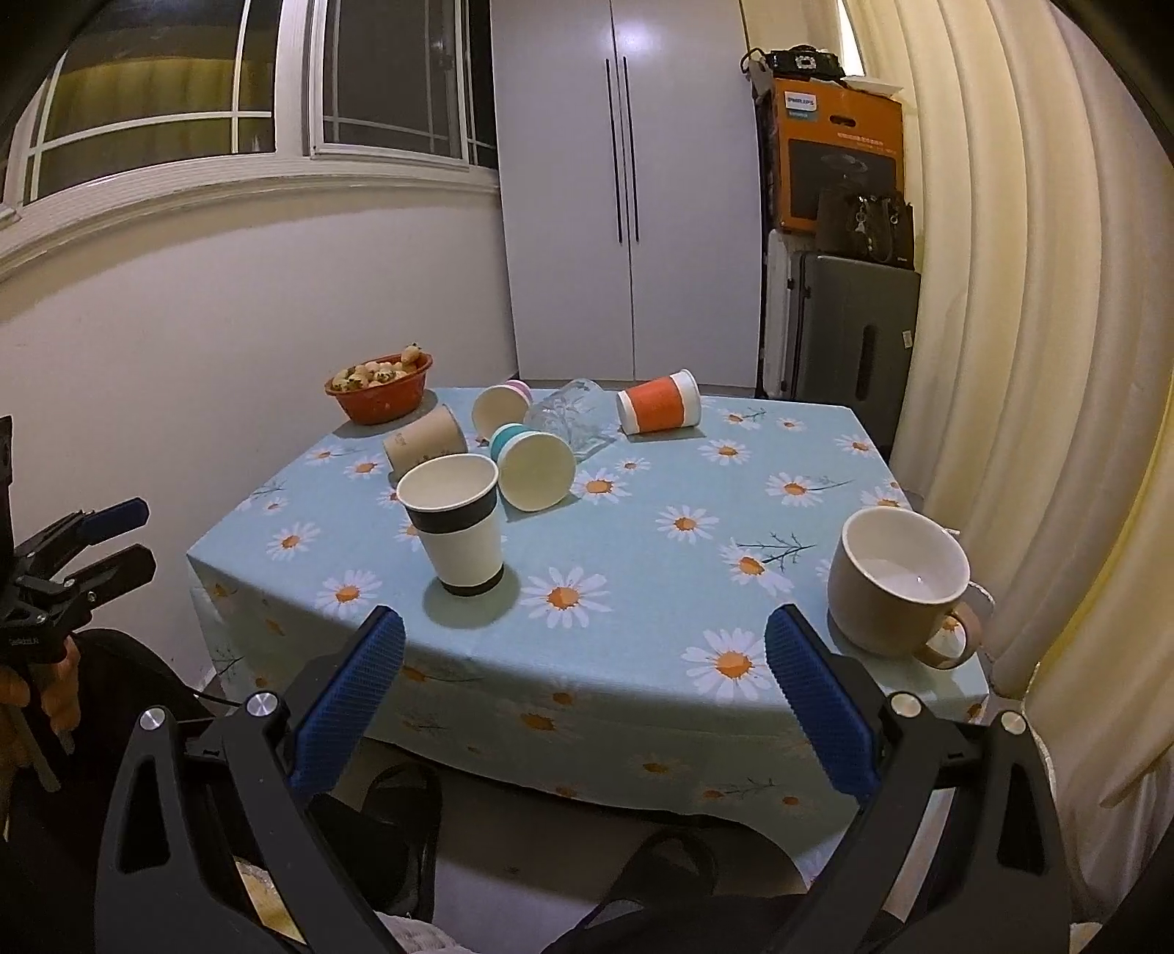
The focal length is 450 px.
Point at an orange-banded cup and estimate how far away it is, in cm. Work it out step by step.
Pixel: (659, 404)
Endpoints: (617, 411), (700, 396)
Size in the image = √((700 - 617)² + (411 - 396)²) = 84 px
True size ≈ 10.0 cm
Depth = focal length · true size / size in the image = 450 · 10.0 / 84 = 53.6 cm
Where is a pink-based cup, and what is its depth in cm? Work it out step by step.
Pixel: (500, 406)
Endpoints: (472, 422), (530, 391)
Size in the image = √((530 - 472)² + (422 - 391)²) = 66 px
True size ≈ 8.0 cm
Depth = focal length · true size / size in the image = 450 · 8.0 / 66 = 54.5 cm
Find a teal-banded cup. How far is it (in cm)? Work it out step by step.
Pixel: (530, 464)
Endpoints: (533, 432), (541, 511)
Size in the image = √((541 - 533)² + (511 - 432)²) = 79 px
True size ≈ 7.6 cm
Depth = focal length · true size / size in the image = 450 · 7.6 / 79 = 43.3 cm
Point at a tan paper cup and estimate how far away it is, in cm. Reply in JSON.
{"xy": [424, 441], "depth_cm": 47.8}
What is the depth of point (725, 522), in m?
0.392
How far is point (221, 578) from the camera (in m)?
0.367
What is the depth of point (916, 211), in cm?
83.3
